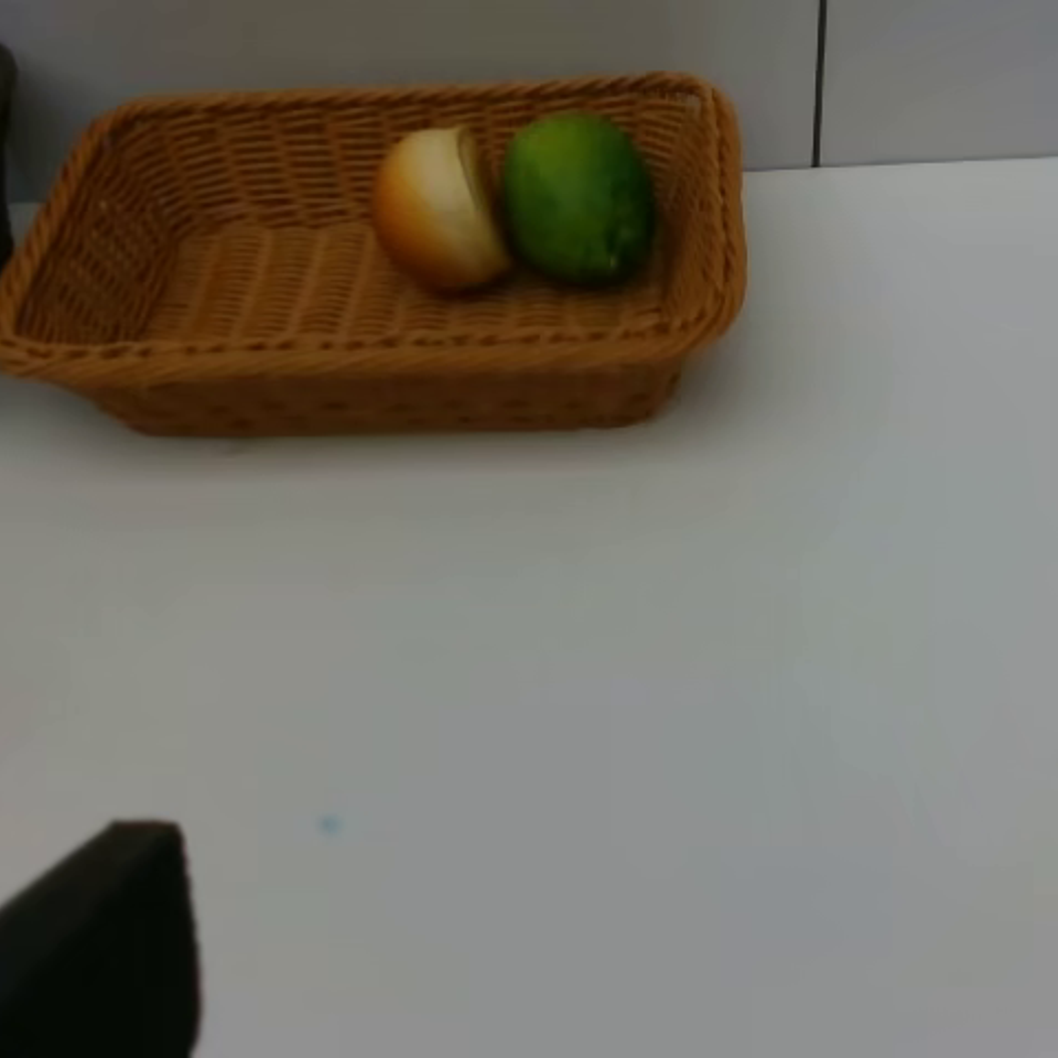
Which would use up less space in a suitcase: the green fruit seen at (578,188) or the tan basket seen at (201,281)?
(A) the tan basket
(B) the green fruit
-> B
Which would need a bigger patch of clear table to be put down, the green fruit seen at (578,188) or the tan basket seen at (201,281)?
(A) the green fruit
(B) the tan basket
-> B
If the robot shifts sideways to the camera's left, does it go away from or toward the tan basket seen at (201,281)?
(A) toward
(B) away from
-> A
